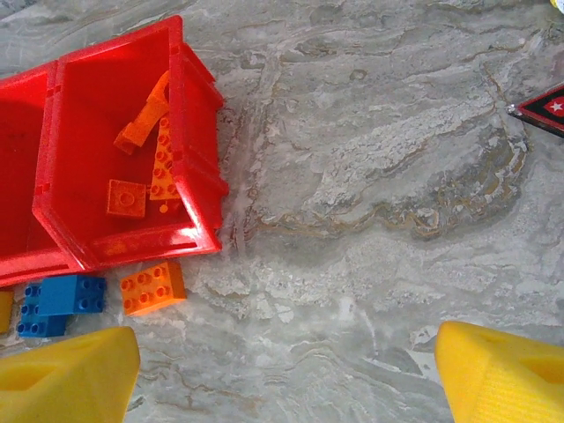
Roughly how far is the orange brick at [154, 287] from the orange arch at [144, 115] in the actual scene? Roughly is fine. 0.16 meters
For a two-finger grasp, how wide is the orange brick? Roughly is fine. 0.03 meters
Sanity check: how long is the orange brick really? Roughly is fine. 0.05 meters
